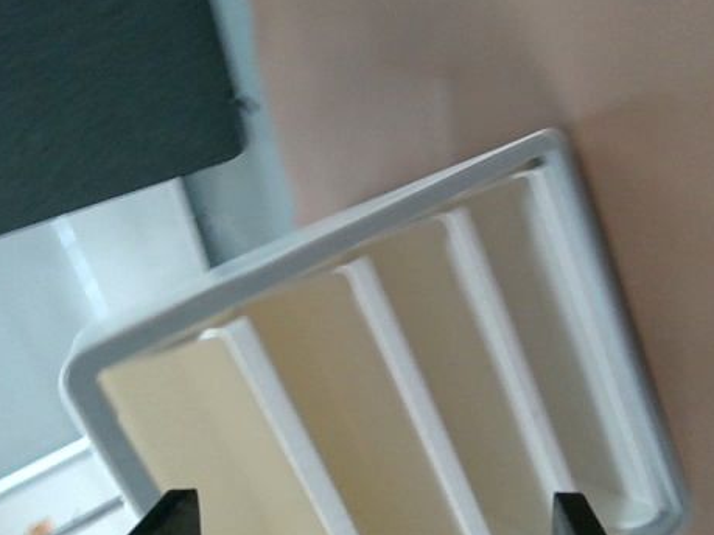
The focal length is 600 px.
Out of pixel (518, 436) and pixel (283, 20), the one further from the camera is pixel (283, 20).
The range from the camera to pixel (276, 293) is 27.8 cm.
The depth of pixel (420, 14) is 43.5 cm.
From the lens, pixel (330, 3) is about 53.0 cm away.
